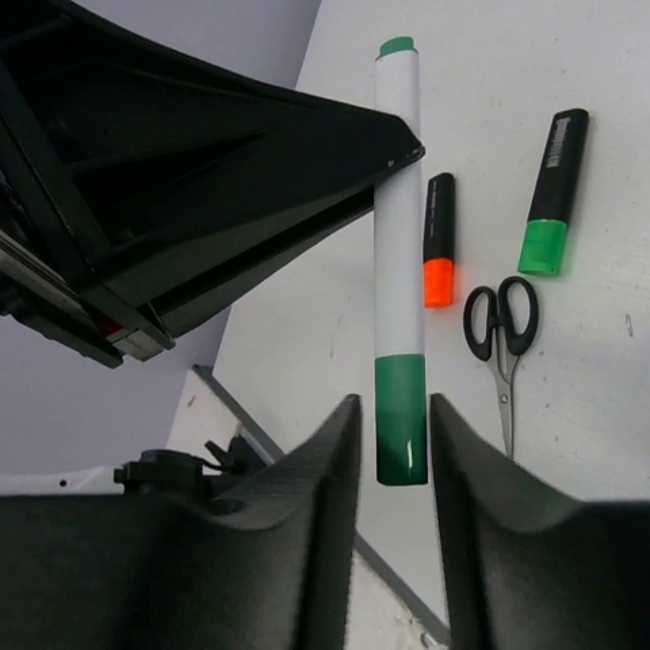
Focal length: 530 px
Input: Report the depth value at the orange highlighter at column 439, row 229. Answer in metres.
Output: About 0.394 metres
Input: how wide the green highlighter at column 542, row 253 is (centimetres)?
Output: About 2.4 centimetres
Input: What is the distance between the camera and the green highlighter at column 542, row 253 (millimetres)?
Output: About 318 millimetres
